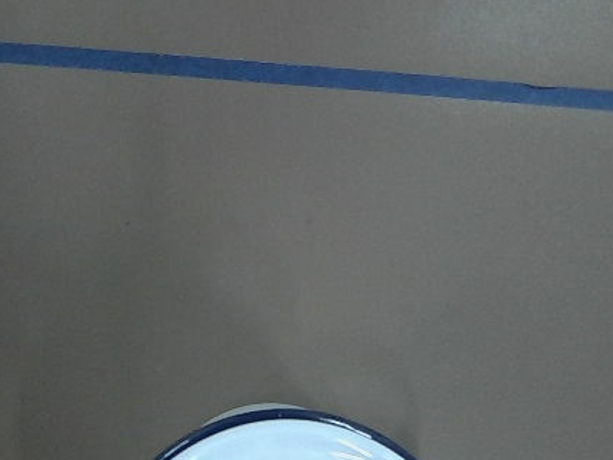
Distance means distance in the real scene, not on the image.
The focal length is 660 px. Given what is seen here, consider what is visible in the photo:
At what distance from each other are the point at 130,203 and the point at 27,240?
47mm

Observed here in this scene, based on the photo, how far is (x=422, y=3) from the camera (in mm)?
319

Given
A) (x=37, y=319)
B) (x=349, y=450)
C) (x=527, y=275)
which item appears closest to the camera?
(x=349, y=450)

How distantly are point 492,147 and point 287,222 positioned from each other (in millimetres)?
99

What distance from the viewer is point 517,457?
0.288m

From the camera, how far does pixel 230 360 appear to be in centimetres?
28.2

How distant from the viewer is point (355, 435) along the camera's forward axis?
19.1cm

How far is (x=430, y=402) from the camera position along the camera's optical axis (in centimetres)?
28.8

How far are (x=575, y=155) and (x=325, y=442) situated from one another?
194mm

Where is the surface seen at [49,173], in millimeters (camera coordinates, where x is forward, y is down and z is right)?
(288, -25, -113)

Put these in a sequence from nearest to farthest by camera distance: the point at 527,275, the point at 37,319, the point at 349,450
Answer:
the point at 349,450, the point at 37,319, the point at 527,275

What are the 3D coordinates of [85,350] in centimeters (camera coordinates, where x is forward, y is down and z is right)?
(27.7, 5.2, -9.5)

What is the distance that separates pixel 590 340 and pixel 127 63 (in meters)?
0.240

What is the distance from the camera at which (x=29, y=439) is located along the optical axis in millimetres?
268

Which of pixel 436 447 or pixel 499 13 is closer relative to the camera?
pixel 436 447

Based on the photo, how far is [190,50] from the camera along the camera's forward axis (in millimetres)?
303

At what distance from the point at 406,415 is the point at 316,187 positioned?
0.107m

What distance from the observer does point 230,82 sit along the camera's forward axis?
0.303 m

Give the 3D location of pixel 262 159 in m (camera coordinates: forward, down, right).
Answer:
(0.299, -0.031, -0.020)

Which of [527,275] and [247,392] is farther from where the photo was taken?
[527,275]

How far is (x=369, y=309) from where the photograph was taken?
29.2 centimetres

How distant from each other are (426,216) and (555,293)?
0.066m

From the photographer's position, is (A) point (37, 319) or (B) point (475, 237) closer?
(A) point (37, 319)
